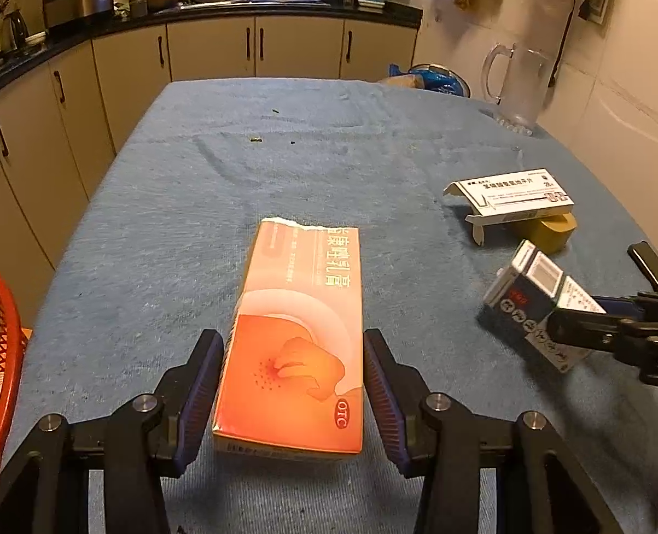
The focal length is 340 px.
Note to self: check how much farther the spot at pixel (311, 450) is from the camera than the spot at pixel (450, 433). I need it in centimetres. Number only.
2.1
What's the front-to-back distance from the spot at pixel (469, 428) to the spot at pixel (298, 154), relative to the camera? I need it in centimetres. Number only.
24.2
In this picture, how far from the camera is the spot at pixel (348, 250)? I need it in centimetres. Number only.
14.5
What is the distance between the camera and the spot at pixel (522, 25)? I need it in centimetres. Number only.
62.6
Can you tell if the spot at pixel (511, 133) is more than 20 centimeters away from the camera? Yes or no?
yes
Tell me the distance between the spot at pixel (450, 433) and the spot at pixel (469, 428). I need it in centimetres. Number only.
0.6
